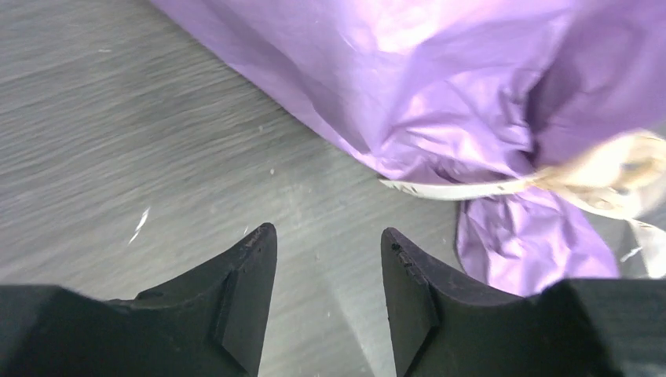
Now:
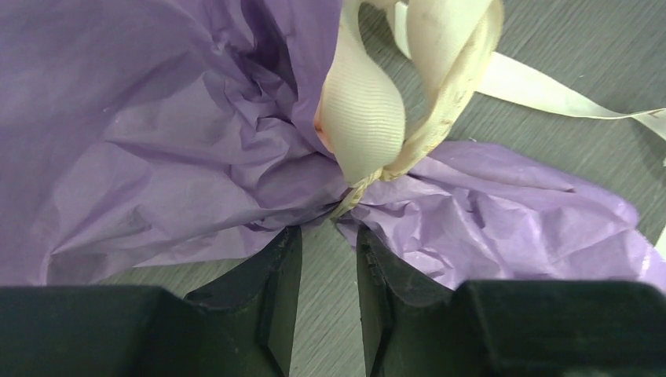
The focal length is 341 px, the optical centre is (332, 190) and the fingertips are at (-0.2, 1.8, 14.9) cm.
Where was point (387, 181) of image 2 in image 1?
[539, 189]
